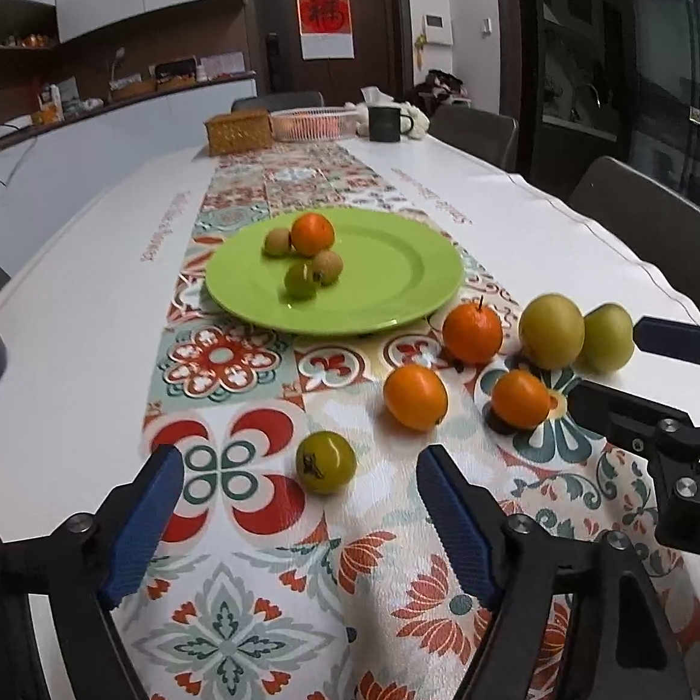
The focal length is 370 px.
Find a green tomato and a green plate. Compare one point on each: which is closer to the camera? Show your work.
Green tomato: at (325, 462), depth ≈ 15.9 cm
Green plate: at (383, 304), depth ≈ 26.6 cm
Compare the depths: 15.9 < 26.6
Closer: green tomato
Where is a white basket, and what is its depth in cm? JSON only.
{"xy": [313, 124], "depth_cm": 82.0}
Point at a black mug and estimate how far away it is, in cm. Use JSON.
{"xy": [384, 123], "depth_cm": 79.3}
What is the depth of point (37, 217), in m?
1.08
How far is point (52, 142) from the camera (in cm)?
112.4
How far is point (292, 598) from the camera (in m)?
0.13
